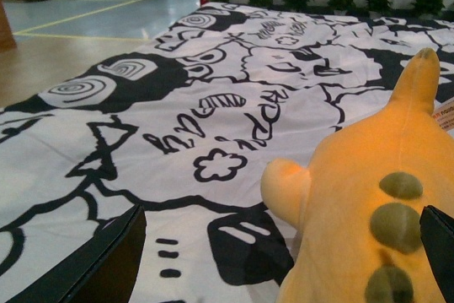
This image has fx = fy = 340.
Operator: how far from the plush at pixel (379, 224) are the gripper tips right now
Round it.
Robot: 0.06 m
